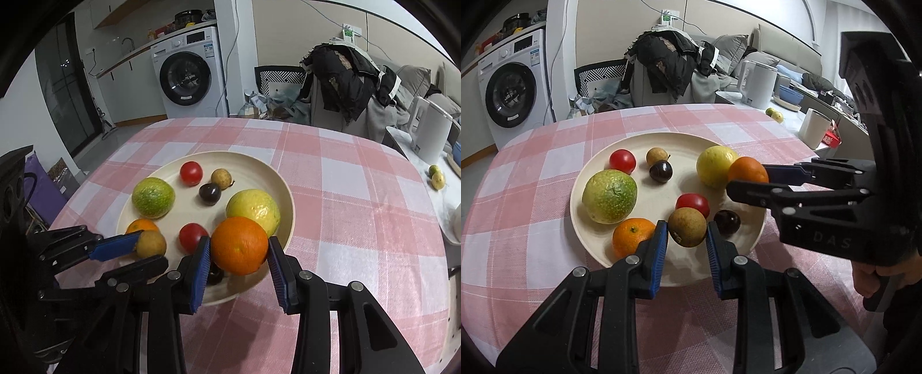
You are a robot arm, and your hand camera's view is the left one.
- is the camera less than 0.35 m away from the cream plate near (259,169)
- yep
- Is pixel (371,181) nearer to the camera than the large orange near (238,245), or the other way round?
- the large orange near (238,245)
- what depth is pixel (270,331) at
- 0.114 m
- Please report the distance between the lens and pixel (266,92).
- 1.474 m
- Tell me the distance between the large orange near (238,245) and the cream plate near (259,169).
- 0.128 m
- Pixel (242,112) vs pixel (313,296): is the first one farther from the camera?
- yep
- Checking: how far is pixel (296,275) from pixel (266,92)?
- 1.776 m
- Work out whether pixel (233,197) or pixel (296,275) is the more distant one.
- pixel (233,197)
